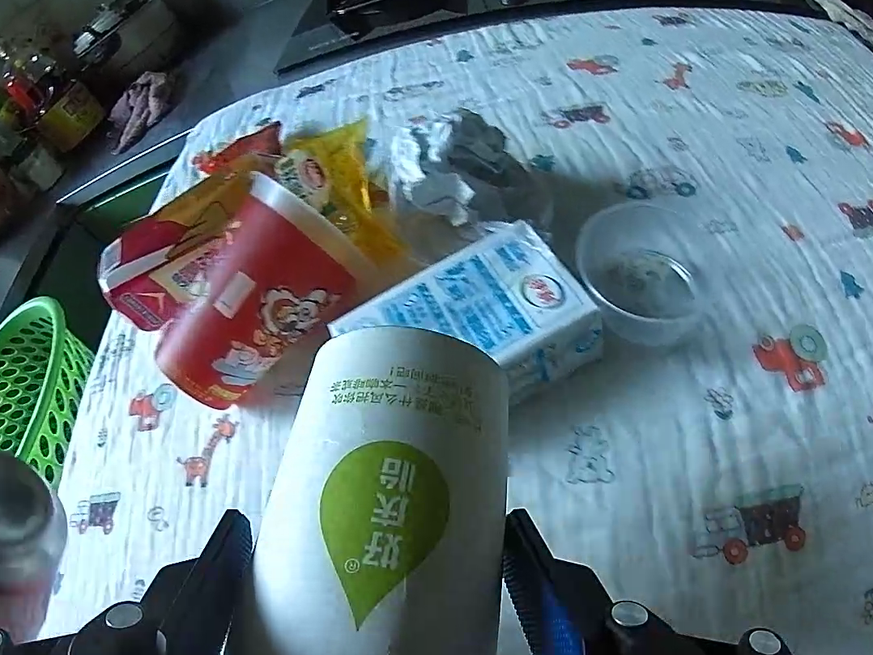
What's the green logo's width, in cm? -> 2.7 cm
How far would I have to move to get from the green logo at pixel (384, 501) to the white paper cup at pixel (366, 618) in a straight line, in cm? -> 2.2 cm
As seen in the photo, which lies farther from the camera: the white paper cup at pixel (366, 618) or the red noodle cup at pixel (285, 274)? -> The red noodle cup
